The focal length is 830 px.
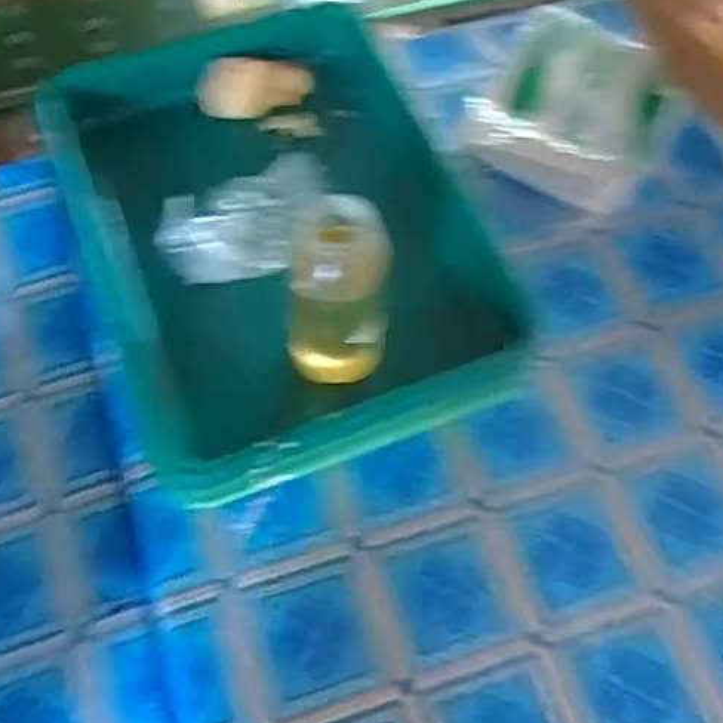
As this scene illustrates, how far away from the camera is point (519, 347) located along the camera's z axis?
62.4cm

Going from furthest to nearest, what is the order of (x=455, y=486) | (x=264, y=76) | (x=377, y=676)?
(x=264, y=76) > (x=455, y=486) > (x=377, y=676)

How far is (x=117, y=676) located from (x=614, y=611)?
344 mm

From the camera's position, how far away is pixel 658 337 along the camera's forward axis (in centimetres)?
67.2

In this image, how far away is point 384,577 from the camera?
0.57 meters

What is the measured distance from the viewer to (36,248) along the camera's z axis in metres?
0.73

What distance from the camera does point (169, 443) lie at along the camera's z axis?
568mm

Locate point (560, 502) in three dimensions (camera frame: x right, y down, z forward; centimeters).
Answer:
(14.7, 10.4, 61.6)

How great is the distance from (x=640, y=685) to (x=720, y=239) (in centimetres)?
37.5

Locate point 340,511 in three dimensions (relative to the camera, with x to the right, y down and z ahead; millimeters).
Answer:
(-16, 109, 609)

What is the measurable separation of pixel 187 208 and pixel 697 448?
1.375 ft

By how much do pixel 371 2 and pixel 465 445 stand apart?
107.9 centimetres

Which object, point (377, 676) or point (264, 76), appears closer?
point (377, 676)

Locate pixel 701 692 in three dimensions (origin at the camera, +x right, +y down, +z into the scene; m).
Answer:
(0.222, 0.216, 0.549)

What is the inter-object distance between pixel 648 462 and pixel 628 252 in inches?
7.32

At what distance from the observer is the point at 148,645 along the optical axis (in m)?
0.59

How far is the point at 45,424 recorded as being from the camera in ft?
2.17

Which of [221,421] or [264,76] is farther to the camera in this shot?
[264,76]

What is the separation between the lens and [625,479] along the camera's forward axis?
2.054 feet

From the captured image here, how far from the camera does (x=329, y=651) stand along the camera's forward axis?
55.7 centimetres

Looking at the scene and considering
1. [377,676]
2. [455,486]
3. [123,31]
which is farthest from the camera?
[123,31]

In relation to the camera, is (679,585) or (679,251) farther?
(679,251)

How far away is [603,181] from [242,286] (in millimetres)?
322
